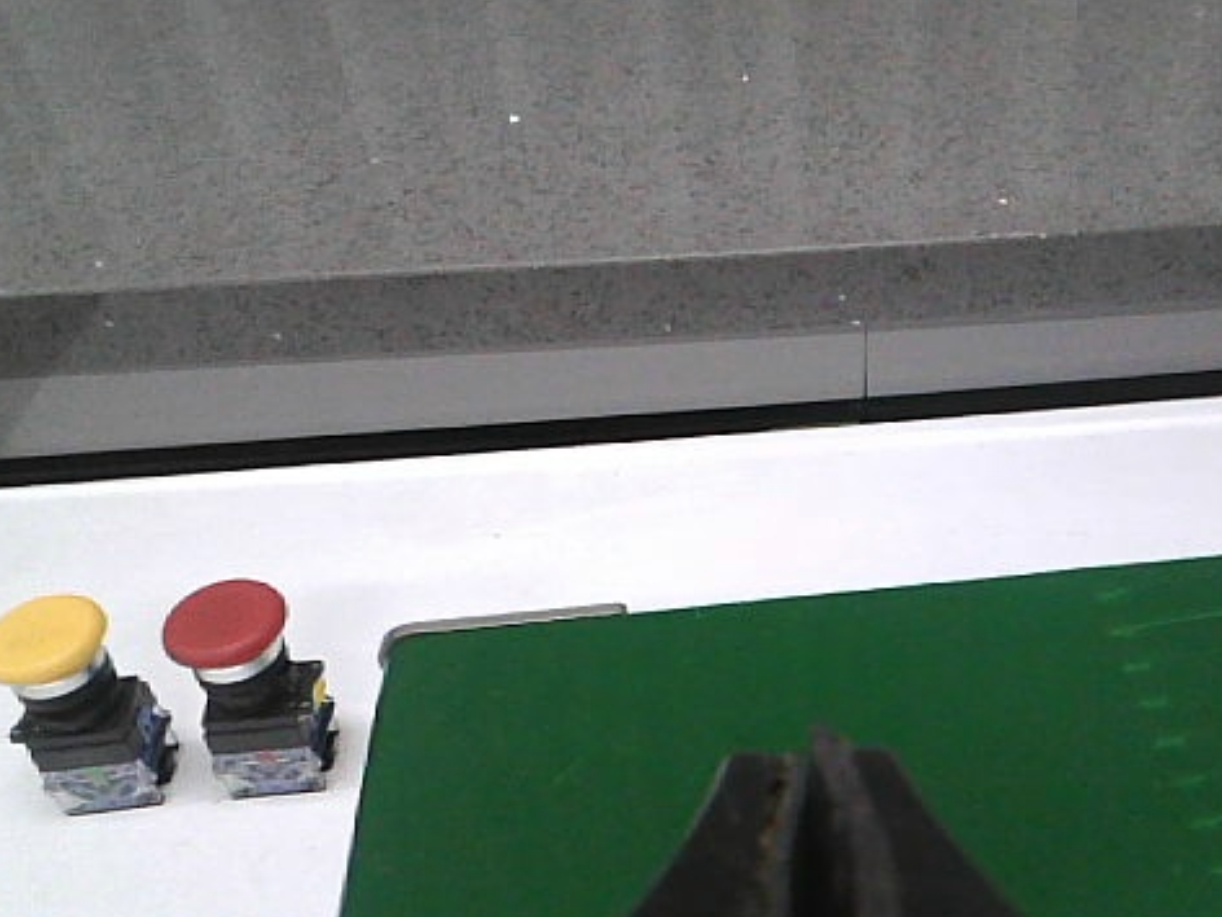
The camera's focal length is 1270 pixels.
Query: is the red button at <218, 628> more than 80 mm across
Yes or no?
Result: no
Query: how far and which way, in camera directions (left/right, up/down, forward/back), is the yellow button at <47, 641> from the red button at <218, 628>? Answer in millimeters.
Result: 53 mm left, 4 mm down, 3 mm back
